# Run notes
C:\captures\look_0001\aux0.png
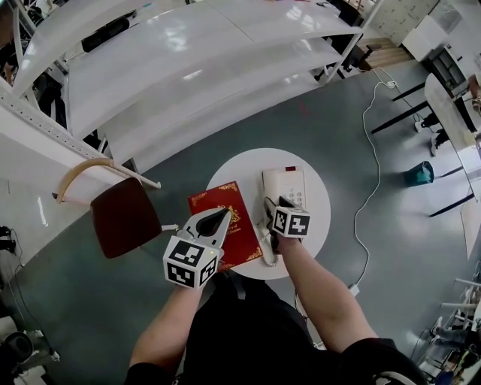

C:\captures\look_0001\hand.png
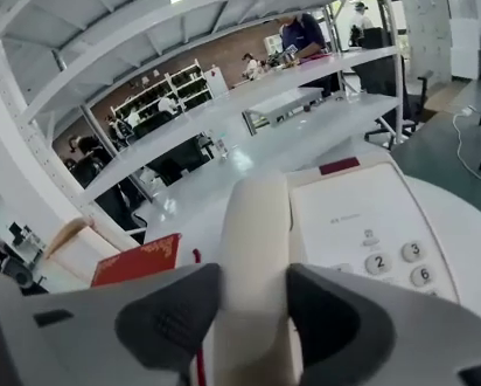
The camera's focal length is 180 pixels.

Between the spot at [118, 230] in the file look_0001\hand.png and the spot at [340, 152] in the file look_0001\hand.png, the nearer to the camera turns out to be the spot at [118, 230] in the file look_0001\hand.png.
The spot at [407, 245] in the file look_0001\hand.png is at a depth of 9.2 centimeters.
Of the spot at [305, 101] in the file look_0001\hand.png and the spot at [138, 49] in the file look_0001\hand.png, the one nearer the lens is the spot at [138, 49] in the file look_0001\hand.png.
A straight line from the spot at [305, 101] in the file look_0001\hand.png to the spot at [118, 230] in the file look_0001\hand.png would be 160.7 centimeters long.
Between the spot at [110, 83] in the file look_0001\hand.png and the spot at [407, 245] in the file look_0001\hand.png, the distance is 137.1 centimeters.
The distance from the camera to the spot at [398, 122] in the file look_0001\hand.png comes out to 95.7 centimeters.
